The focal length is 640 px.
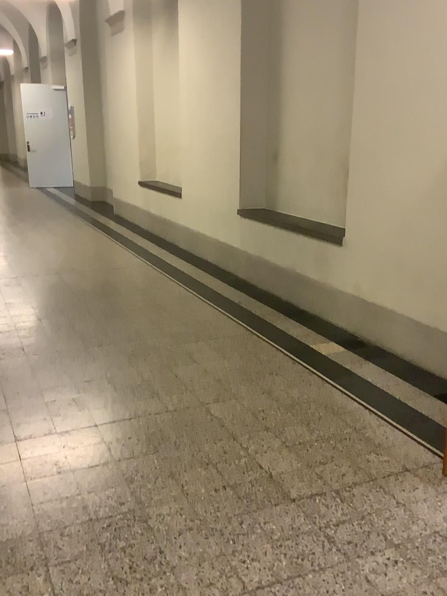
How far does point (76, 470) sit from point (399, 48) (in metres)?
3.10

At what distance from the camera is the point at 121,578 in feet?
7.14

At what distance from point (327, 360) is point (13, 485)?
7.29 feet

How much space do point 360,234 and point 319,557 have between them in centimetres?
275

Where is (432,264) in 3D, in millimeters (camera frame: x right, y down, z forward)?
(1282, -206, 3903)

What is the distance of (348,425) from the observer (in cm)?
328

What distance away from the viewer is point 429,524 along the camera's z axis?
248 cm

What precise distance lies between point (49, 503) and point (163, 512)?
473 millimetres

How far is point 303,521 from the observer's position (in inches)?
98.0

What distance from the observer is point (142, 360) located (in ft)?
13.6

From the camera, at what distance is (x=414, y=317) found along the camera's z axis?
4130 mm

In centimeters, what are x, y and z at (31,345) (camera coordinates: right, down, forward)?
(-134, 33, 441)

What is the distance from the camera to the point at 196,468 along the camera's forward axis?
9.41ft

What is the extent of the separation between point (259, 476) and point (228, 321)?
7.46 ft

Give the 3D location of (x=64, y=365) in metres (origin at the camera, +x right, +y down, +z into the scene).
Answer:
(-1.01, 0.43, 4.04)

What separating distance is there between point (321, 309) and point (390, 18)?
2113 millimetres

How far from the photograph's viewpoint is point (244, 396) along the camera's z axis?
363 centimetres

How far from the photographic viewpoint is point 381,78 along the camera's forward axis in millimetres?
4131
